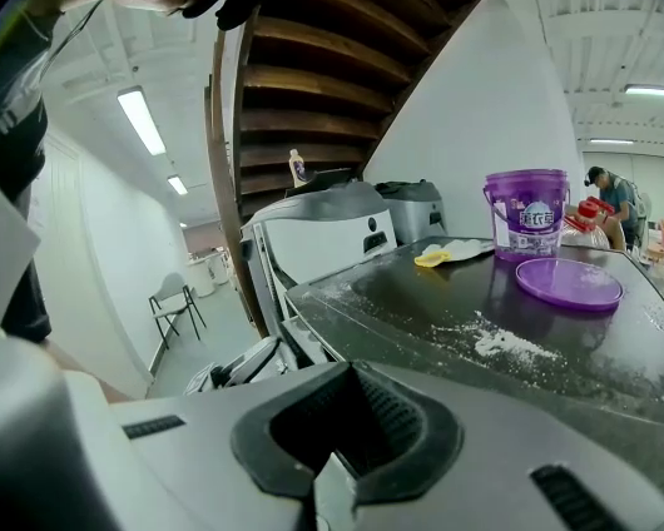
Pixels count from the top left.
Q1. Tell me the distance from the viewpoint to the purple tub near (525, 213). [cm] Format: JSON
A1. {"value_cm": 21.9}

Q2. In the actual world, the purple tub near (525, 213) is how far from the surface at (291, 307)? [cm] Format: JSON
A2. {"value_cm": 42.9}

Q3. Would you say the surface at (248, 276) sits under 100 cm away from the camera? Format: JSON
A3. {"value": false}

